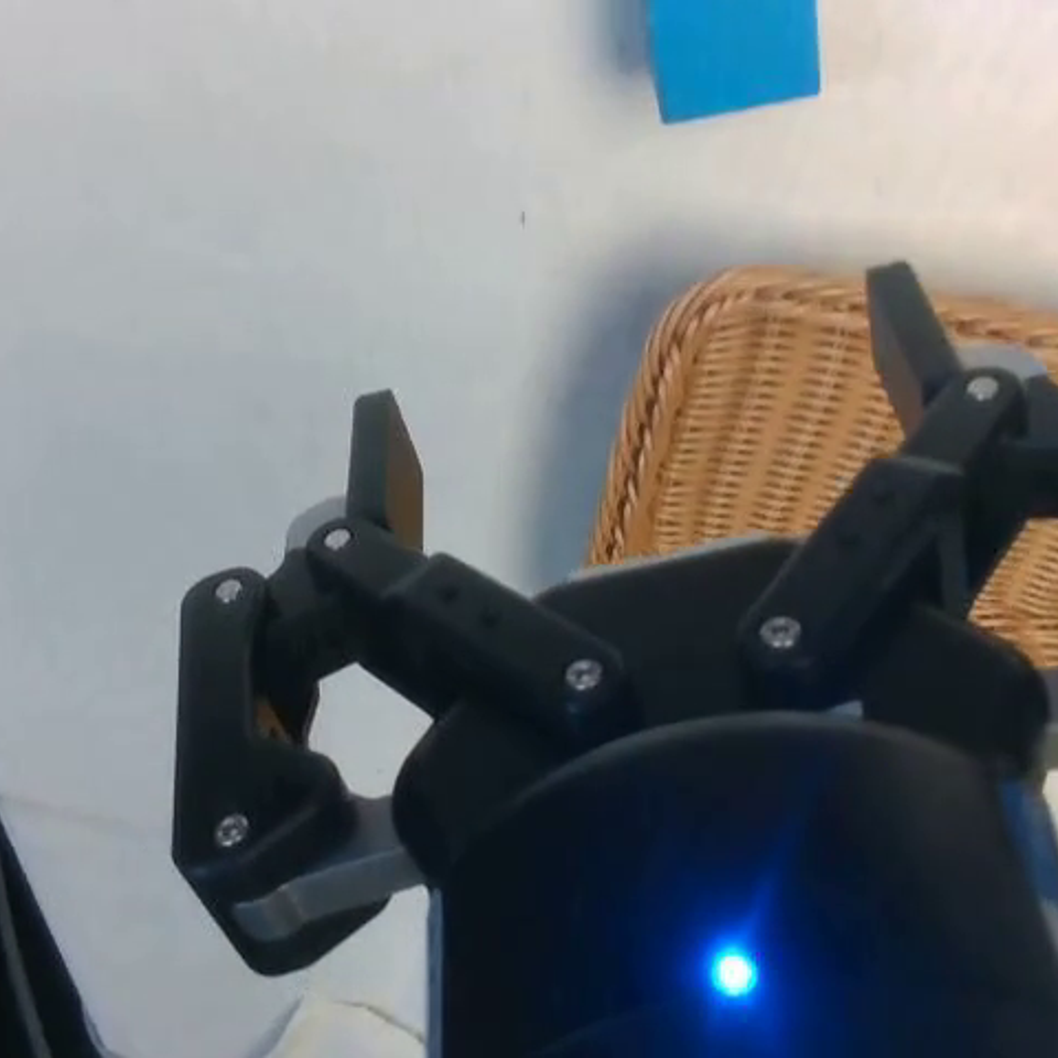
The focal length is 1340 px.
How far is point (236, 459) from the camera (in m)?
0.559
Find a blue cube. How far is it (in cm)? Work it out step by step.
Position in the image: (730, 54)
Opposite edges: (650, 63), (820, 50)
Apparent span = √((820 - 650)² + (63 - 50)²) = 170 px
Real span ≈ 4.9 cm
Distance = focal length × real span / apparent span = 1340 × 4.9 / 170 = 38.6 cm
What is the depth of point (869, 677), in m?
0.135
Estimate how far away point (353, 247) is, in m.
0.495
